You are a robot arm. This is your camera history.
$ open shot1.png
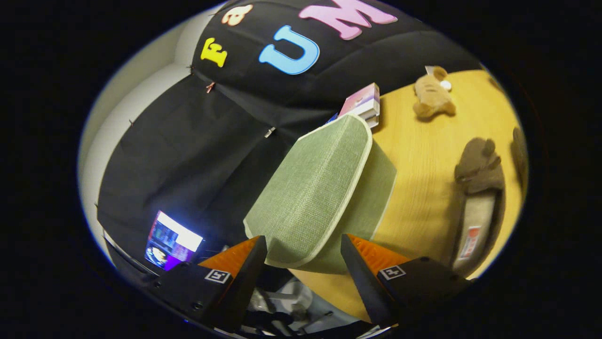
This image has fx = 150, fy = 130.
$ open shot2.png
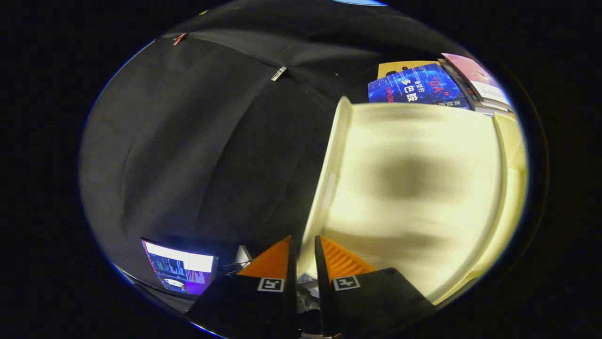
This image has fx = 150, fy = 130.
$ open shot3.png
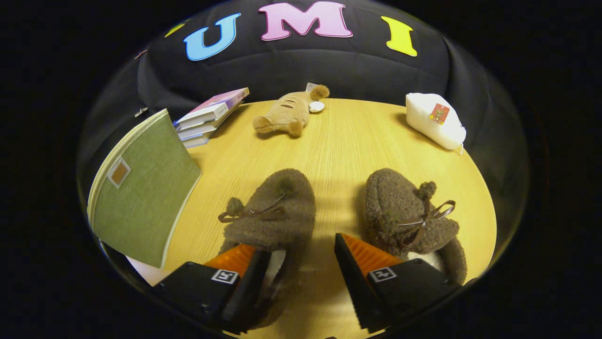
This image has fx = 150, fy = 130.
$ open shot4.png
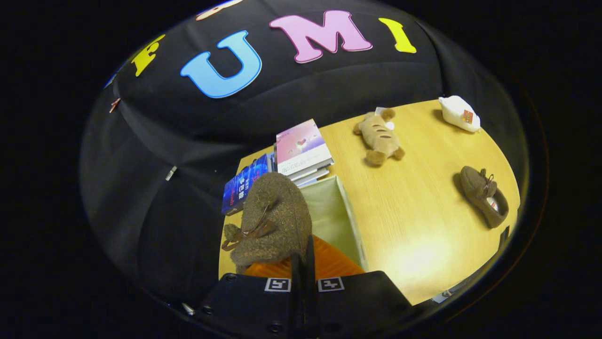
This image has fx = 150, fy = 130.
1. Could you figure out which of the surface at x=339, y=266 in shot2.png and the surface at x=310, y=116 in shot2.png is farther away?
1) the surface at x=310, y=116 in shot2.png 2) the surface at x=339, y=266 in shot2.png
1
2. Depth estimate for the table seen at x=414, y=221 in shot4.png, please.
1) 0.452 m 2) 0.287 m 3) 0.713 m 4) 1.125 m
2
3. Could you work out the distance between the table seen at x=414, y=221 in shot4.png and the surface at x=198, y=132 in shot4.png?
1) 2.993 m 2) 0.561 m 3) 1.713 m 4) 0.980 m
4
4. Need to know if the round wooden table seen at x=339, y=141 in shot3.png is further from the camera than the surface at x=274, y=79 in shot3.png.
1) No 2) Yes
1
